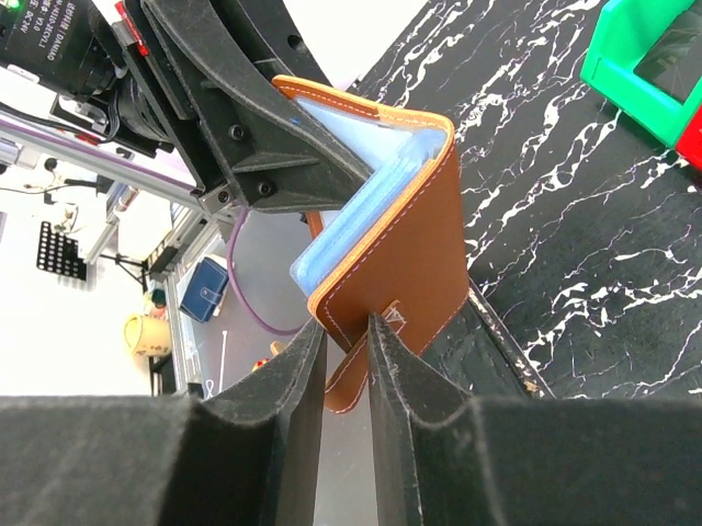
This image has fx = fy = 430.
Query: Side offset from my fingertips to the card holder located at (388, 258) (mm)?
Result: 14 mm to the right, roughly.
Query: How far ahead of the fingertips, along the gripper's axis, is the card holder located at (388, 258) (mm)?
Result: I'd say 12 mm.
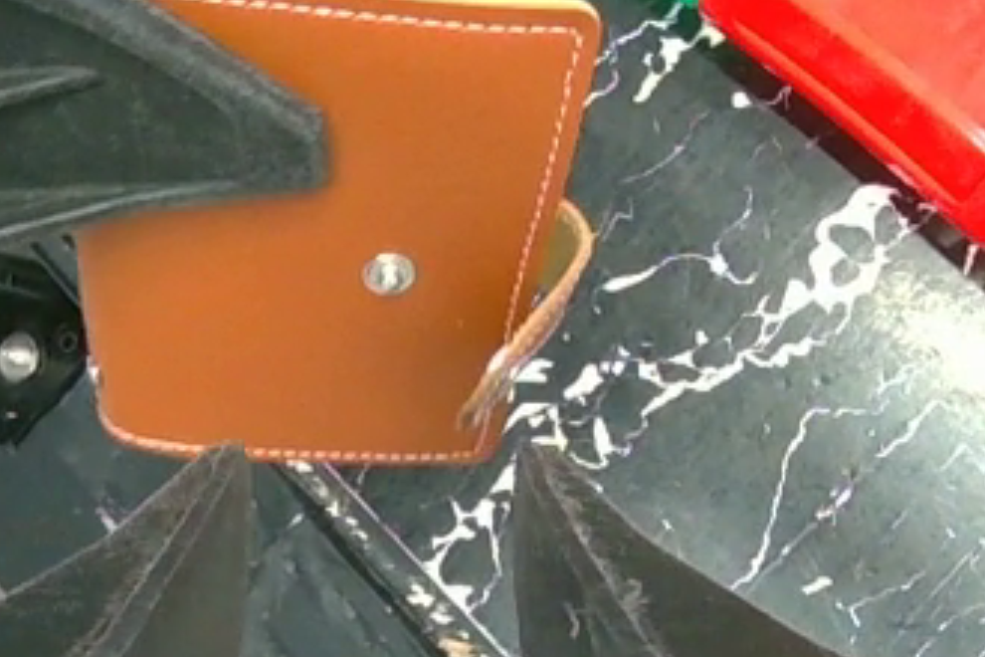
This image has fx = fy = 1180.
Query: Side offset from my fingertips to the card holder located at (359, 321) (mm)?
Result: 4 mm to the left, roughly.
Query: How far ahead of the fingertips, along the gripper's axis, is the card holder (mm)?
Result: I'd say 48 mm.
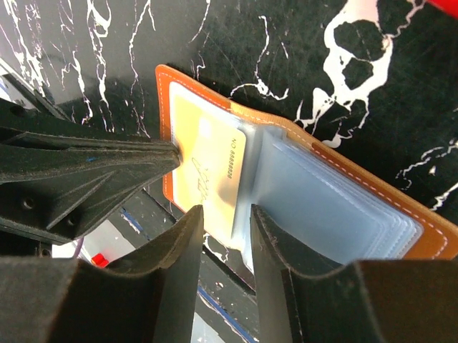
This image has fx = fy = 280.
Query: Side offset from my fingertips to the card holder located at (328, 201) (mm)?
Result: 40 mm to the right, roughly.
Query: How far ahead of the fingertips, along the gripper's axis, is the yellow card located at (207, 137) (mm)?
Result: I'd say 28 mm.
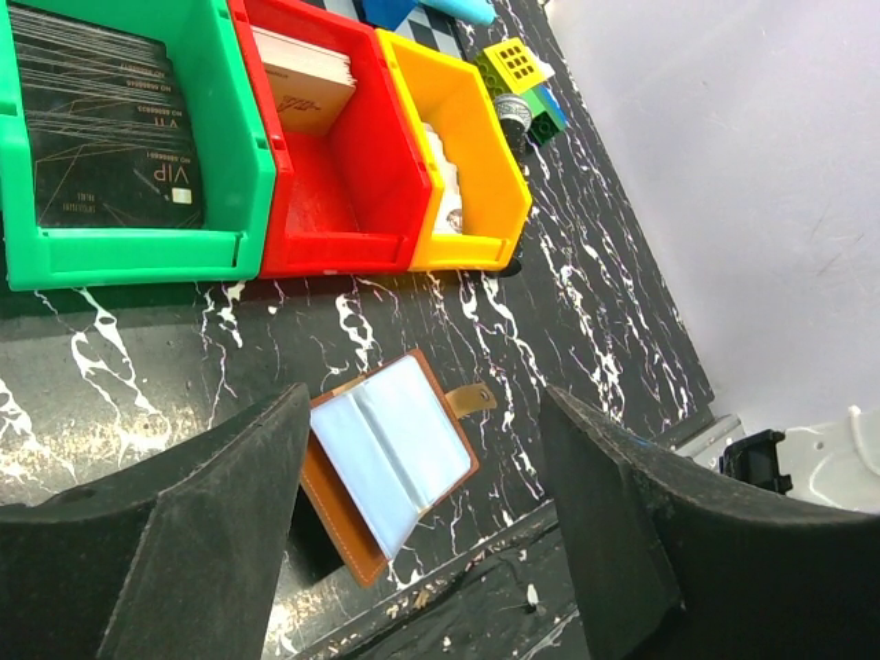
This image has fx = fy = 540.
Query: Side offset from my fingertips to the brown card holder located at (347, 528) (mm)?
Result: 44 mm to the left, roughly.
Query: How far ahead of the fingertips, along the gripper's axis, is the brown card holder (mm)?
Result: I'd say 26 mm.
